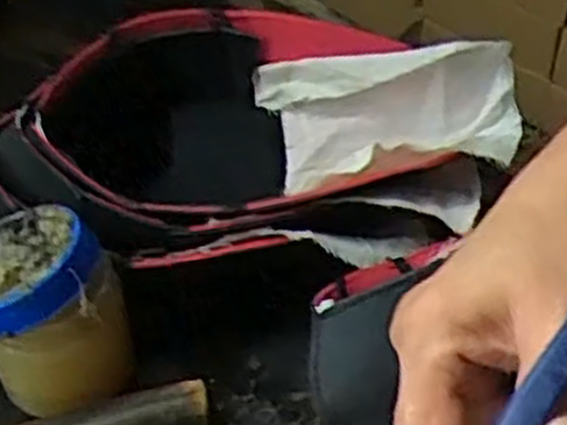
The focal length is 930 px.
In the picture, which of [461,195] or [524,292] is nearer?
[524,292]

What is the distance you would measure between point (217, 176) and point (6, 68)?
300 mm

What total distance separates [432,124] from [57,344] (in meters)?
0.271

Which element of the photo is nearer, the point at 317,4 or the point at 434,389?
the point at 434,389

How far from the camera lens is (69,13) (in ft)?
2.722

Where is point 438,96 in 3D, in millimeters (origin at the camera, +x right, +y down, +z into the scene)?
(98, -74, 590)

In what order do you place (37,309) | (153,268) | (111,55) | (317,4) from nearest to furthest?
(37,309), (153,268), (111,55), (317,4)

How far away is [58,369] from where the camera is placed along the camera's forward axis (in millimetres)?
491

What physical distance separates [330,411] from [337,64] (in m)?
0.243

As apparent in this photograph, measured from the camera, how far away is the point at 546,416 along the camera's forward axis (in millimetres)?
237

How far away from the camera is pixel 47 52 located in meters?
0.863

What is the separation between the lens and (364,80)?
59.1 centimetres

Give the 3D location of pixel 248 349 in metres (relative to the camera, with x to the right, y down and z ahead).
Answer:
(-0.020, 0.080, 0.541)

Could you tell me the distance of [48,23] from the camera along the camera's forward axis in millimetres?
832

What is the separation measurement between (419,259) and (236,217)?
0.119 m

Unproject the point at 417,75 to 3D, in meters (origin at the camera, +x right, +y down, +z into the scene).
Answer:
(0.083, -0.085, 0.580)

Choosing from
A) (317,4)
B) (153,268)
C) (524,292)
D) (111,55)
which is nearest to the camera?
(524,292)

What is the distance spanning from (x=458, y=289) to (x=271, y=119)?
1.168ft

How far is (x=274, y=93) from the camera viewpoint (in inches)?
24.28

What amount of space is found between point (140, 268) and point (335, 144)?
152 mm

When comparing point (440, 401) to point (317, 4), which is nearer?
point (440, 401)

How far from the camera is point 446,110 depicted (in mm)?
594

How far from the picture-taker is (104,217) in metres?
0.521
